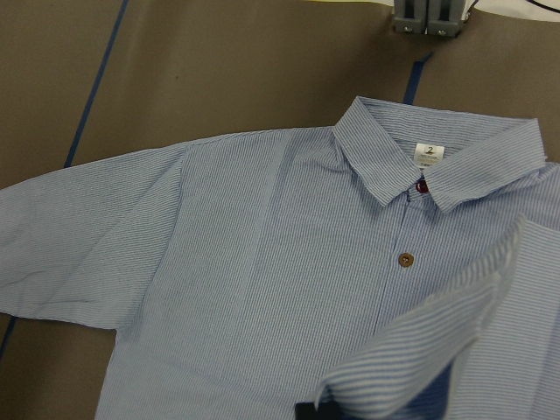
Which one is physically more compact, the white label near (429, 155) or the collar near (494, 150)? The white label
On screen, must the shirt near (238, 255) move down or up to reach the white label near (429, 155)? Up
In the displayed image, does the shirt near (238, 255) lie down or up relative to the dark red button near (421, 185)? Down
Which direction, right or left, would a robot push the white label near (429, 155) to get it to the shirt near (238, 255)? Left
